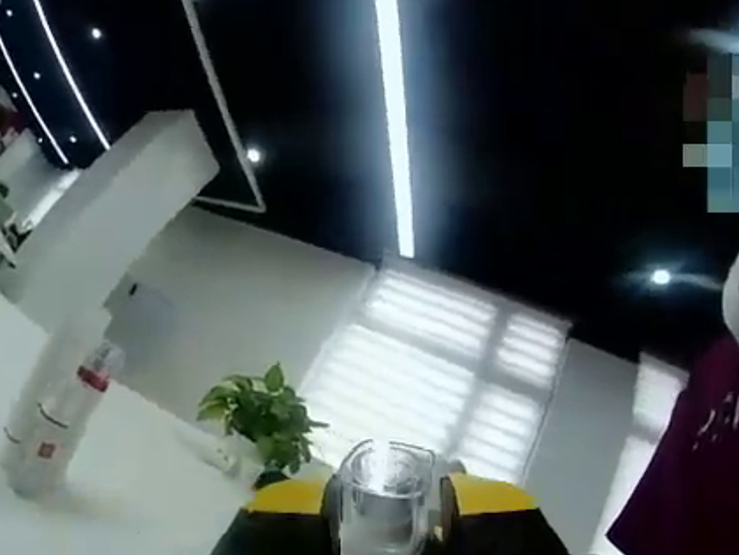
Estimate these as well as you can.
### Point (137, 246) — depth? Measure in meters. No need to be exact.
2.54 m

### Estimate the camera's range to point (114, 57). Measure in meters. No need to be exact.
2.74 m

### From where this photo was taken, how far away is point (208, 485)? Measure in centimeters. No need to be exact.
65 cm

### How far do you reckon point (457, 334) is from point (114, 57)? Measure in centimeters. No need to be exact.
444 cm

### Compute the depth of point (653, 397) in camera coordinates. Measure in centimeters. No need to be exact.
220 cm

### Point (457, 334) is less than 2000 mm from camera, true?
No

